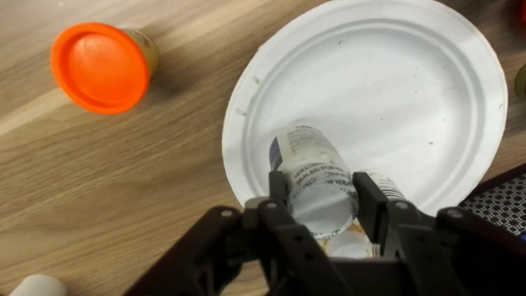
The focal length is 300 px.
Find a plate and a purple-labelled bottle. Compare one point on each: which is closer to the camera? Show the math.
Plate: at (394, 78), depth ≈ 23.1 cm
Purple-labelled bottle: at (310, 160), depth ≈ 16.3 cm
Depths: 16.3 < 23.1
Closer: purple-labelled bottle
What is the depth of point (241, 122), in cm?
22.5
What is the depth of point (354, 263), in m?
0.095
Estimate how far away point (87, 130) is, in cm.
24.2
